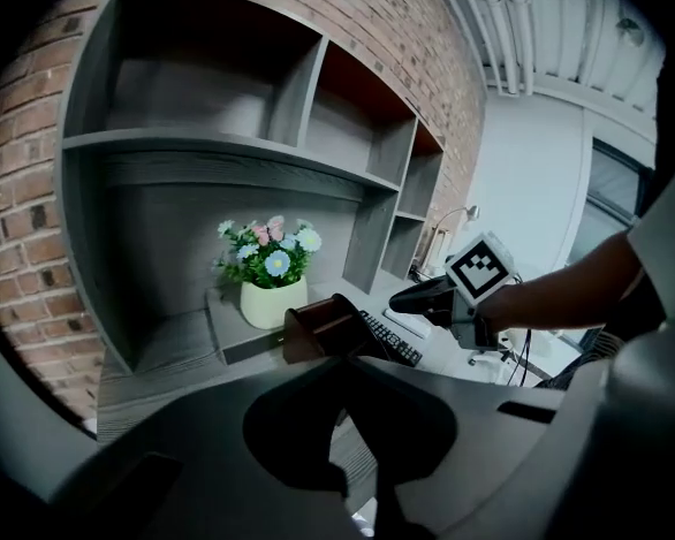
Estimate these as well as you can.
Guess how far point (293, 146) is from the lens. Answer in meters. Approx. 0.228 meters
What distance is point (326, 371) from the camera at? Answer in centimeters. Approx. 8.4 centimeters
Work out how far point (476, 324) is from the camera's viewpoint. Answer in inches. Approx. 7.8 inches
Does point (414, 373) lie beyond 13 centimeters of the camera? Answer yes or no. No
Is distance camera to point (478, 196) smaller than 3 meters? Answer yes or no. Yes
